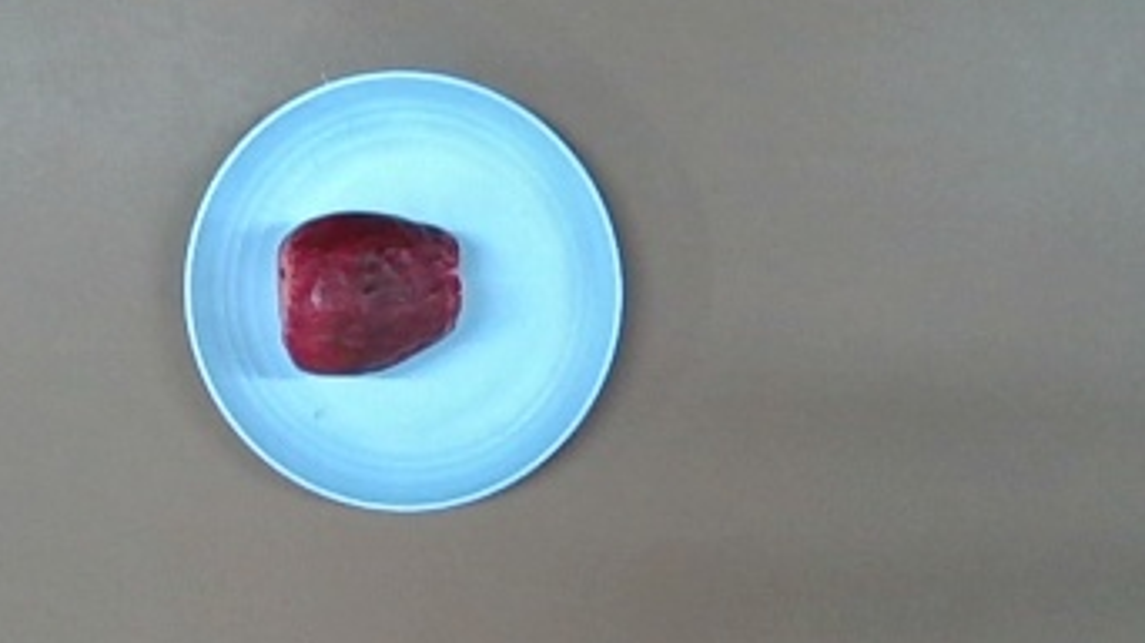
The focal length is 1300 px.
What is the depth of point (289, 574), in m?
0.643
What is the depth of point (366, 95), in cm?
58.7
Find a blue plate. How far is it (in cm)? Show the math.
Position in the image: (433, 433)
Edge pixels: (248, 136), (558, 446)
Span in pixels = √((558 - 248)² + (446 - 136)²) = 438 px
True span ≈ 20.1 cm
Distance from the camera = focal length · true span / span in pixels = 1300 · 20.1 / 438 = 59.7 cm
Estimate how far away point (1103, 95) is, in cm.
59.0
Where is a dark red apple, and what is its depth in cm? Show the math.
Position in the image: (366, 276)
Edge pixels: (279, 293), (460, 293)
Span in pixels = 460 - 279 = 181 px
True span ≈ 7.7 cm
Distance from the camera = focal length · true span / span in pixels = 1300 · 7.7 / 181 = 55.3 cm
